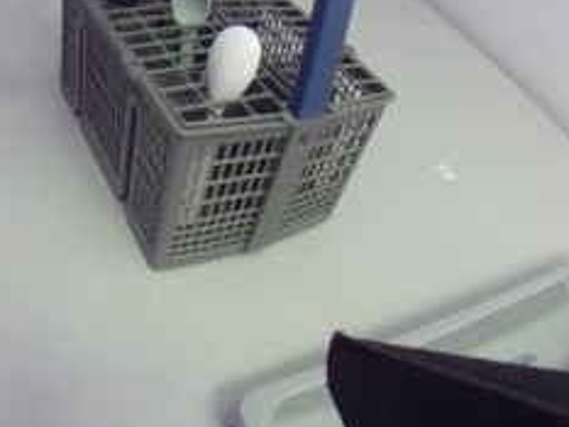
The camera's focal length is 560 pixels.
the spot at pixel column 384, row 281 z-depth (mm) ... 393
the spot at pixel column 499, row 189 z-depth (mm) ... 517
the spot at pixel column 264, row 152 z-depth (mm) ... 300
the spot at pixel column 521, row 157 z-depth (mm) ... 572
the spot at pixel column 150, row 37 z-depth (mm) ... 307
